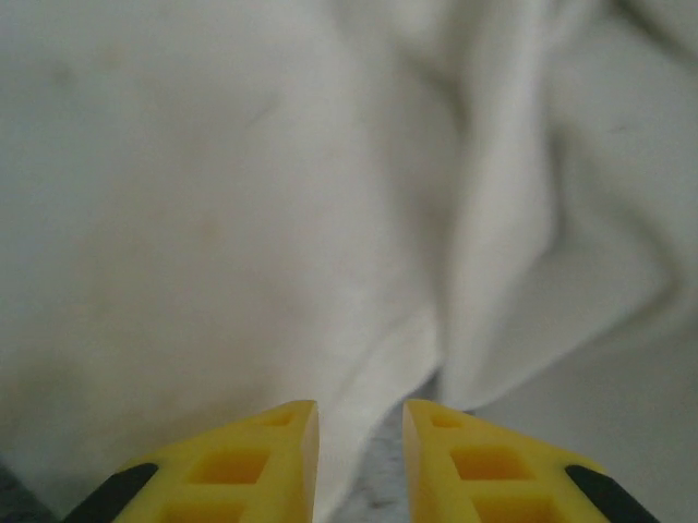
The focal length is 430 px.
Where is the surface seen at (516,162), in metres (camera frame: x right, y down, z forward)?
(0.062, -0.038, 0.164)

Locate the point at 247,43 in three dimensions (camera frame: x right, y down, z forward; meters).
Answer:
(-0.023, -0.047, 0.090)

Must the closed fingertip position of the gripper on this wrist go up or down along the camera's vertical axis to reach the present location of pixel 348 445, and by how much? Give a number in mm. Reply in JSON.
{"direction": "down", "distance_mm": 18}

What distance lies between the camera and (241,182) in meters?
0.091

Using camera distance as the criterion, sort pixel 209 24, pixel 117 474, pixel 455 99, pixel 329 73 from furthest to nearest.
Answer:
pixel 455 99, pixel 329 73, pixel 209 24, pixel 117 474

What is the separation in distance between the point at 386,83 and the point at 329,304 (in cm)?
7.0

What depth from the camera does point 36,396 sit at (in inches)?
2.52

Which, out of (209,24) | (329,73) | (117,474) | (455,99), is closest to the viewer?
(117,474)

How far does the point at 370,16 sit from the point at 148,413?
0.381 feet

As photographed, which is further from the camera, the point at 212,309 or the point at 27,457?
the point at 212,309

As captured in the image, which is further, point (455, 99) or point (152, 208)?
point (455, 99)

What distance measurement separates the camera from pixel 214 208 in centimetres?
8.6

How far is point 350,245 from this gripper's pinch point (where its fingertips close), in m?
0.049

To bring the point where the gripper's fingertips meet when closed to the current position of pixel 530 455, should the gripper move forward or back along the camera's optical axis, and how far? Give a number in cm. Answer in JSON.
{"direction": "back", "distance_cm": 2.7}

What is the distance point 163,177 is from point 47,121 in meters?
0.019

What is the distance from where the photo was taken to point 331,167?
0.113 meters

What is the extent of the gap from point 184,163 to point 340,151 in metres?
0.046

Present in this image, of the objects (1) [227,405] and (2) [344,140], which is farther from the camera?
(2) [344,140]

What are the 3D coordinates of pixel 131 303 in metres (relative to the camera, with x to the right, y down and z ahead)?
(-0.039, 0.007, 0.074)

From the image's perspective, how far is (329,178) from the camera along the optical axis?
113 mm

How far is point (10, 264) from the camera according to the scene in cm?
6.1

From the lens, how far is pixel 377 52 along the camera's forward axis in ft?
0.414

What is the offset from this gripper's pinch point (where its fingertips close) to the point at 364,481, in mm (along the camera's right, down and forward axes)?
(2, 33, 39)

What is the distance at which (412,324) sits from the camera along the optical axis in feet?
0.491

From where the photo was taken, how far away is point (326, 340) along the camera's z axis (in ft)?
0.377

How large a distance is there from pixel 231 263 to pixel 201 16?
0.159ft

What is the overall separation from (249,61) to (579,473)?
0.317ft
